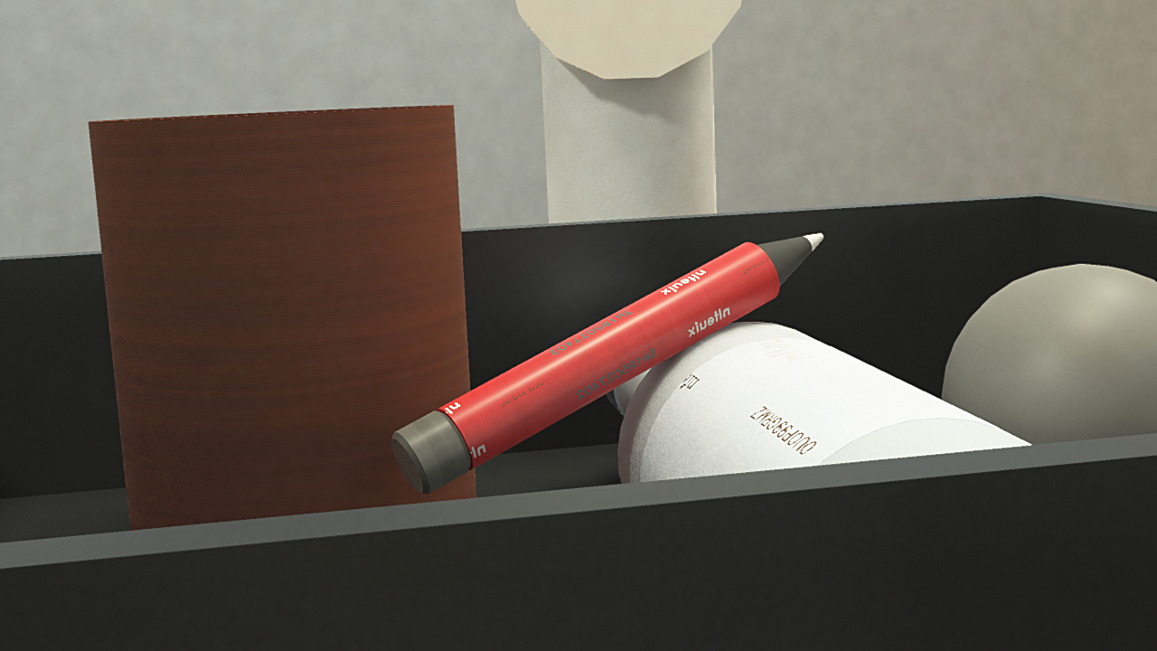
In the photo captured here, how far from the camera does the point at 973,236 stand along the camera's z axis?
1.489 ft

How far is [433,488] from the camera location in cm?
27.4

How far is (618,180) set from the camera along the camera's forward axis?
502 millimetres

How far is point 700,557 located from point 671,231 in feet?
0.99

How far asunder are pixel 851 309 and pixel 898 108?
3.38 metres

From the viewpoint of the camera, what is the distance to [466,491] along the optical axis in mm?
320

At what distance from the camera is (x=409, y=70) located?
339.1 centimetres

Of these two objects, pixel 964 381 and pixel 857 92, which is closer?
pixel 964 381

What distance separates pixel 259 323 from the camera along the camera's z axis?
28.2cm

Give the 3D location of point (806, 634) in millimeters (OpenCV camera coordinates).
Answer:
(24, 32, 143)

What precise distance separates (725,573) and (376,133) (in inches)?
6.67

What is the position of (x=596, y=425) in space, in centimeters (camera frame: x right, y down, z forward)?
(0.6, 3.2, 44.0)

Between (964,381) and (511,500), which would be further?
(964,381)

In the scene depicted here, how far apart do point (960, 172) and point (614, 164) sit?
3.43 metres

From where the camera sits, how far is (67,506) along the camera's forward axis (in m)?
0.40

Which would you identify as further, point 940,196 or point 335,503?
point 940,196

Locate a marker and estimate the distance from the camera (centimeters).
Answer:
[593,363], 28.6 centimeters

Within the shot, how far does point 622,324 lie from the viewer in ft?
0.96
